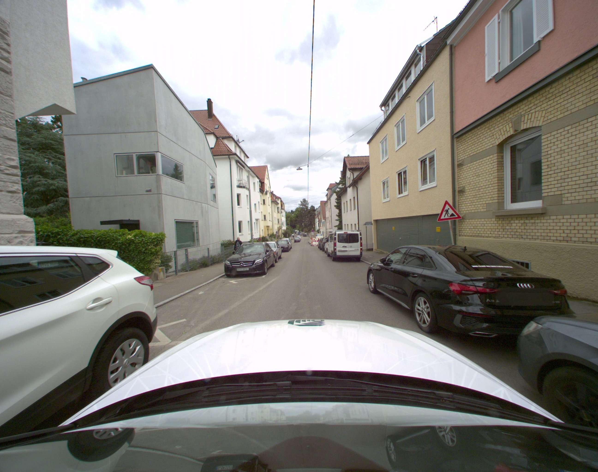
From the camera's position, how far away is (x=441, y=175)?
30.0 feet

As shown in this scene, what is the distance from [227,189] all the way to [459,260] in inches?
951

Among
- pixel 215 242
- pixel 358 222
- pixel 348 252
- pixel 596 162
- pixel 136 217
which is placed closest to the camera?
pixel 596 162

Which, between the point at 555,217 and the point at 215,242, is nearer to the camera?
the point at 555,217

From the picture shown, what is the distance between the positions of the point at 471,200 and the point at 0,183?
11.9 meters

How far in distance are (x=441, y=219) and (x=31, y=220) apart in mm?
11175

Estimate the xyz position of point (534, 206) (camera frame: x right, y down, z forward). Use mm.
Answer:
(5947, -724, 5754)

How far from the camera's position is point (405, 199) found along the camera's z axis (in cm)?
1241

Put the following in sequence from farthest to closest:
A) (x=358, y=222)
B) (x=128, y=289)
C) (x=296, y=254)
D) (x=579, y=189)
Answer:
(x=358, y=222)
(x=296, y=254)
(x=579, y=189)
(x=128, y=289)

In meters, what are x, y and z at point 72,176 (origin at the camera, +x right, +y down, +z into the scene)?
(-11.38, -2.82, 11.06)

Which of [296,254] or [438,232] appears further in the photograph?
[296,254]

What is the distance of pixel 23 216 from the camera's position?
4.55 m

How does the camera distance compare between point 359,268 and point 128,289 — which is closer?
point 128,289

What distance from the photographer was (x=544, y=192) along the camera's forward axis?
528 cm

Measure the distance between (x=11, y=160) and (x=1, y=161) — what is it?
0.19m

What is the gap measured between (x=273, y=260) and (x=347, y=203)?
1844 centimetres

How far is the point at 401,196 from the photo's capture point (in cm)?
1288

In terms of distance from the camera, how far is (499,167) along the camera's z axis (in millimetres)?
6548

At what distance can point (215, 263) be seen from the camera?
14.7 m

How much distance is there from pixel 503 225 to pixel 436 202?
3332mm

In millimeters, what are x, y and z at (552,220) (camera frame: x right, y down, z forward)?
(5735, -313, 5154)

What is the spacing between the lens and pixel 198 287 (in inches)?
313

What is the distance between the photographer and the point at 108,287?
7.18ft
